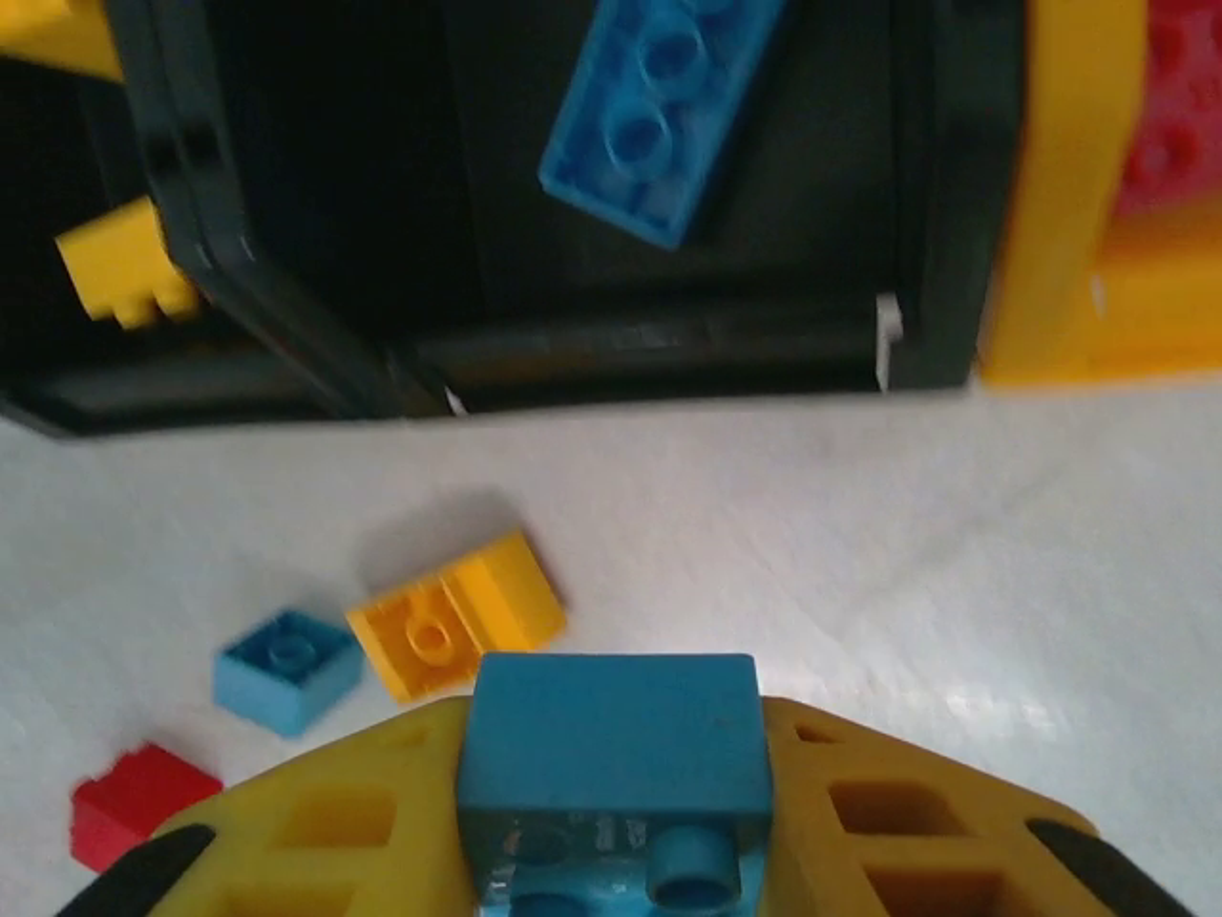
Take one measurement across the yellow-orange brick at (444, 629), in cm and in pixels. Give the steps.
Physical size ~ 5.7 cm
Opposite edges: (373, 664), (547, 580)
Size in the image = sqrt((547 - 373)**2 + (664 - 580)**2) = 193 px
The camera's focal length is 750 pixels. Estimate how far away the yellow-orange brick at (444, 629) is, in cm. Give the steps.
Depth = focal length * physical size / size in the image = 750 * 5.7 / 193 = 22.2 cm
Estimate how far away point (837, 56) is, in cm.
15.4
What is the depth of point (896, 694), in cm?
18.9
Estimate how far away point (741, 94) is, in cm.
14.0
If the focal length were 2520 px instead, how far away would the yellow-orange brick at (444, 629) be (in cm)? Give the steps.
Depth = focal length * physical size / size in the image = 2520 * 5.7 / 193 = 74.4 cm
